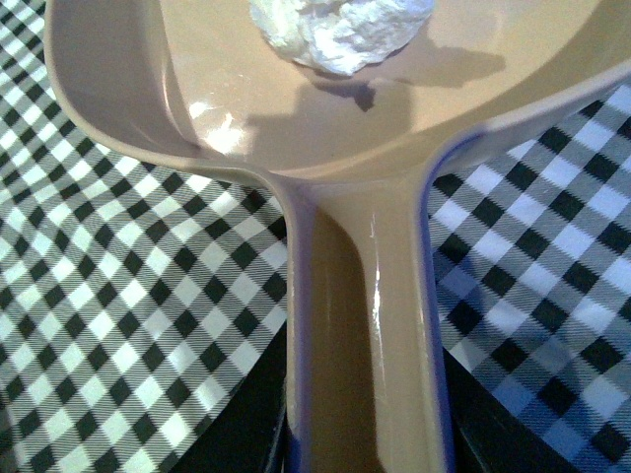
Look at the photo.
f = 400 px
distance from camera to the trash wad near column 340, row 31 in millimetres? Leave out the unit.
151
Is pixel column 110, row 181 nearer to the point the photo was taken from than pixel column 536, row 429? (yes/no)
no
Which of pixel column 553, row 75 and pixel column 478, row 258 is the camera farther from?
pixel column 478, row 258
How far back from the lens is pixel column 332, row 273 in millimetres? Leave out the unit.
86
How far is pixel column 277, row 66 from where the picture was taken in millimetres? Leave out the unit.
168
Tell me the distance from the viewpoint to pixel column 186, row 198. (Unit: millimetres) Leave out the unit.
194
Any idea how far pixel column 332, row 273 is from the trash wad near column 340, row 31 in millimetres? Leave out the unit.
110
